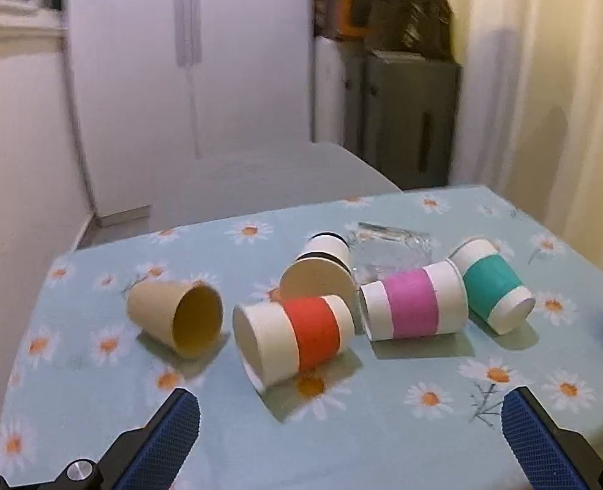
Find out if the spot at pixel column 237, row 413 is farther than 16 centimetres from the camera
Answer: Yes.
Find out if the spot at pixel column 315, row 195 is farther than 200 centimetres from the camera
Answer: No.
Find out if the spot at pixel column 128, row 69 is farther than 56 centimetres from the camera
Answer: Yes.
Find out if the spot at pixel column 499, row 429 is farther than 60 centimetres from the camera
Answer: No.
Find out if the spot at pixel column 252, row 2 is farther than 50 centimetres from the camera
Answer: Yes.
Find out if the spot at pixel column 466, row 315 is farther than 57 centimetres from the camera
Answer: No.
